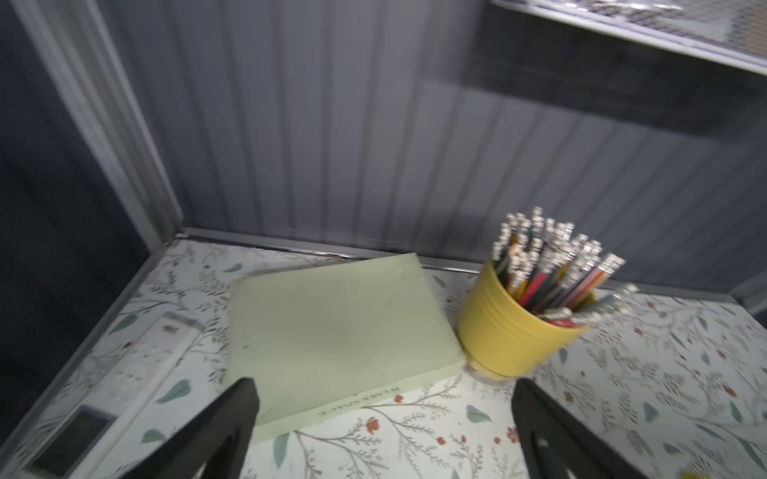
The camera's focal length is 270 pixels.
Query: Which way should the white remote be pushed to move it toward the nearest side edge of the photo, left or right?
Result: Left
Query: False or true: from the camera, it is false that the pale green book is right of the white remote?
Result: False
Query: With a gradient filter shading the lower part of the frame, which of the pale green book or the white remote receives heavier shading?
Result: The white remote
